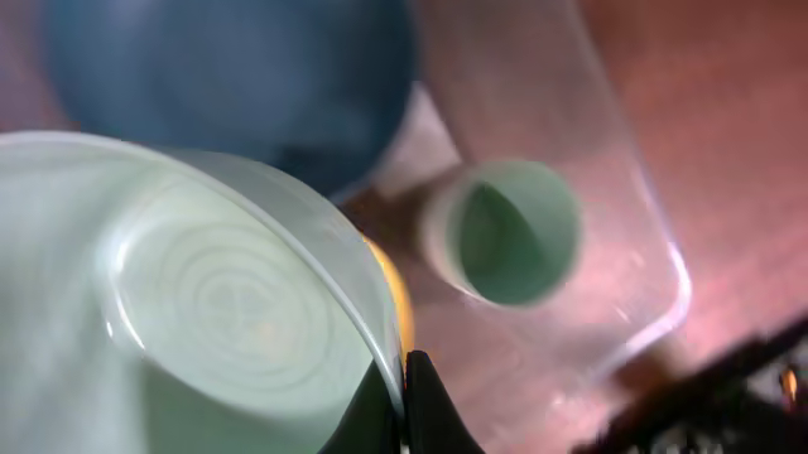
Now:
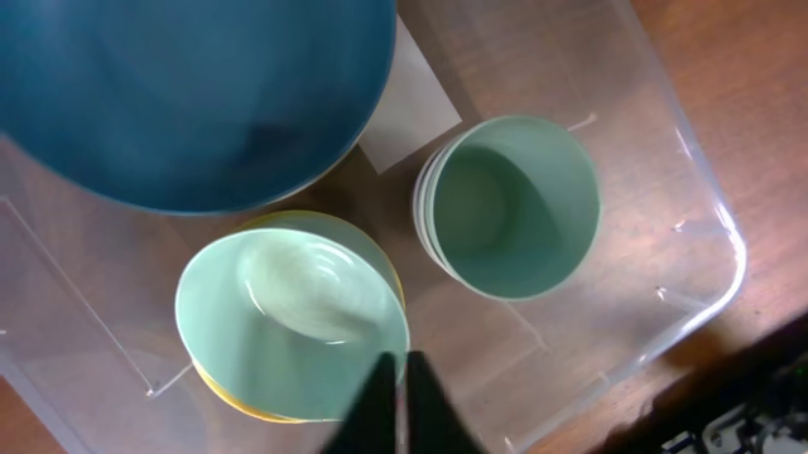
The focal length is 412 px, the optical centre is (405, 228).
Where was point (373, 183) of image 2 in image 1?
[385, 205]
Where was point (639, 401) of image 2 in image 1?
[596, 420]
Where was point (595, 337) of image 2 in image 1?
[564, 357]
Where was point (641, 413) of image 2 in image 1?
[598, 431]
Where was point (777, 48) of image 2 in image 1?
[715, 127]
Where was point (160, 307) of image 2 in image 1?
hidden
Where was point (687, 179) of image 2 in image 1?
[645, 226]
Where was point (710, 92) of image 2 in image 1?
[665, 156]
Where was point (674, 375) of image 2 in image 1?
[626, 398]
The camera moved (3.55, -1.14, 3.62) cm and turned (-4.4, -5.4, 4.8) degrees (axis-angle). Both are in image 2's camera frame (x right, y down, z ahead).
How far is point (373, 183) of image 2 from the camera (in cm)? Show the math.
Same point in image 1: (385, 205)
Lens distortion: small
Without the rotation = (385, 205) rotated by (4.4, 5.4, -4.8) degrees = (421, 173)
Disparity in x = 421 - 373 = 48 px
Pixels from centre = 421 - 405 = 16 px
Depth = (focal length * move right - pixels from centre * move ahead) / disparity = (412 * 3.55 - 16 * 3.62) / 48 = (1462.6 - 57.92) / 48 = 1404.68 / 48 = 29.3 cm
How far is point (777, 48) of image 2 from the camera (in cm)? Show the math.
Same point in image 1: (715, 127)
Lens distortion: small
Without the rotation = (715, 127) rotated by (4.4, 5.4, -4.8) degrees = (778, 53)
Disparity in y = 53 - 48 = 5 px, too small to triangulate
Depth by eye ≈ 33.2 cm
